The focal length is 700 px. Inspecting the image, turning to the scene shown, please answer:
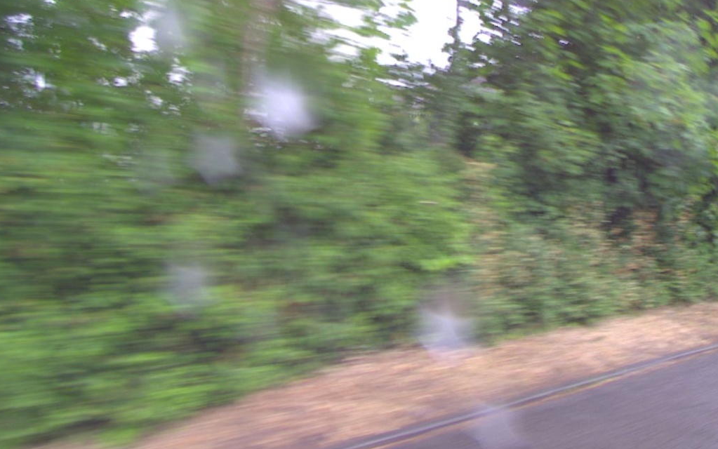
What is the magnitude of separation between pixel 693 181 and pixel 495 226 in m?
2.34

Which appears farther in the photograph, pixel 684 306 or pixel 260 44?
pixel 684 306

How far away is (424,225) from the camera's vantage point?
5.60 m

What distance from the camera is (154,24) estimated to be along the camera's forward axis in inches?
165

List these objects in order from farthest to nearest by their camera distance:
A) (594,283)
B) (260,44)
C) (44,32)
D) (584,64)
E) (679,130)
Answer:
(584,64), (679,130), (594,283), (260,44), (44,32)

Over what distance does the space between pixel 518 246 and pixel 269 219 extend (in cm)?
232

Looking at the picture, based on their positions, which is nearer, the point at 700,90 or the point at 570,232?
the point at 570,232

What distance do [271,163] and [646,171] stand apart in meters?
4.59

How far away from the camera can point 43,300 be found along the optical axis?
4.08 metres

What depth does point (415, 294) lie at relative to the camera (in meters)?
5.64

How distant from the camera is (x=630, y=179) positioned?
24.7 feet

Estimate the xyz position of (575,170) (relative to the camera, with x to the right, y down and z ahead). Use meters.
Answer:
(2.40, -0.57, 7.67)

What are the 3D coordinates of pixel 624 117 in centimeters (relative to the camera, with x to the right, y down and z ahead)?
(325, -126, 849)

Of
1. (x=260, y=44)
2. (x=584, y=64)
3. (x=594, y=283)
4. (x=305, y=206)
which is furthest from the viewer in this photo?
(x=584, y=64)

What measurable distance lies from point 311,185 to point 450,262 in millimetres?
1301

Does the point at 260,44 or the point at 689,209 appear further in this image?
the point at 689,209

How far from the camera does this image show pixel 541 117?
24.2 ft

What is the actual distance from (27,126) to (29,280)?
90cm

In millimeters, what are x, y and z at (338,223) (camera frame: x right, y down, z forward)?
(-142, -6, 4931)

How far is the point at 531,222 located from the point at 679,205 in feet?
7.40

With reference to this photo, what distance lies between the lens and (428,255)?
576 centimetres

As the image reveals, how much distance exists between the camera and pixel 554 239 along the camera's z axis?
6856 millimetres

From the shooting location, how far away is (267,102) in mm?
4808
